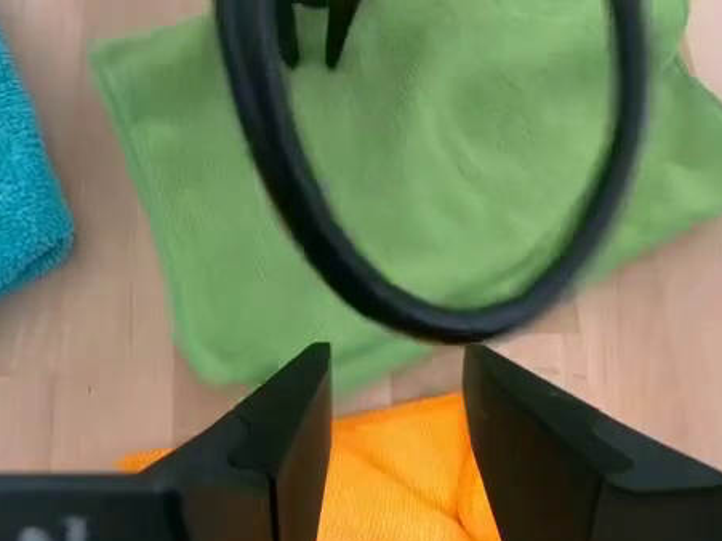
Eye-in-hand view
Please say distance from gripper finger tip until the green towel at pixel column 453, row 122.
Options: 177 mm | 103 mm
Answer: 177 mm
